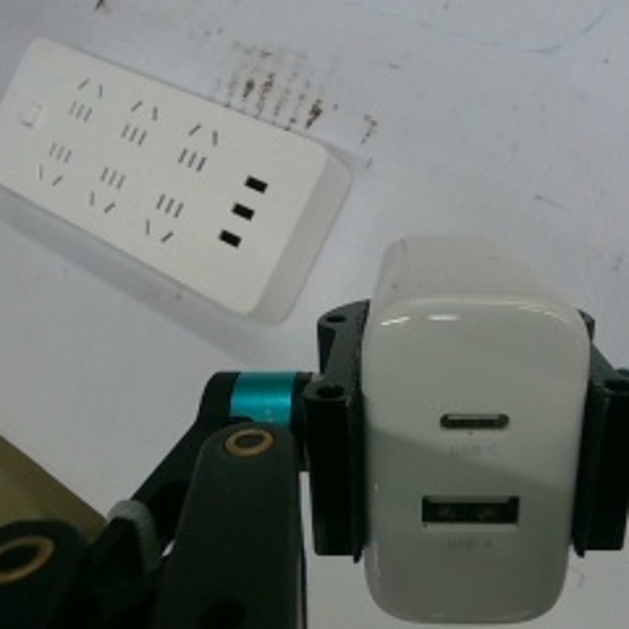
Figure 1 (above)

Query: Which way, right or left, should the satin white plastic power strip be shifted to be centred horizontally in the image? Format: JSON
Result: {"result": "right"}
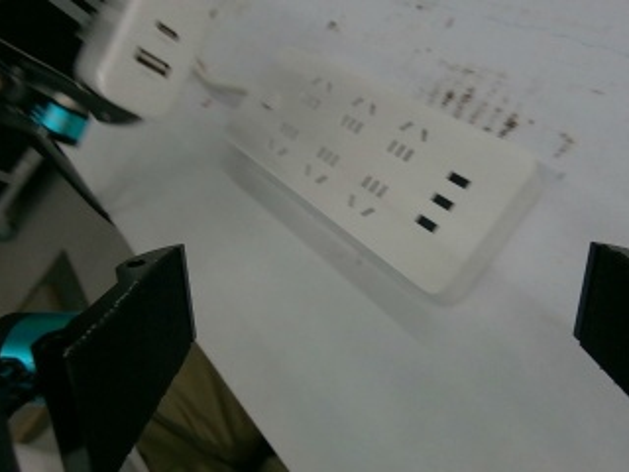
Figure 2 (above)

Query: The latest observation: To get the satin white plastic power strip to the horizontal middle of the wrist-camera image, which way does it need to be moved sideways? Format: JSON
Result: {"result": "left"}
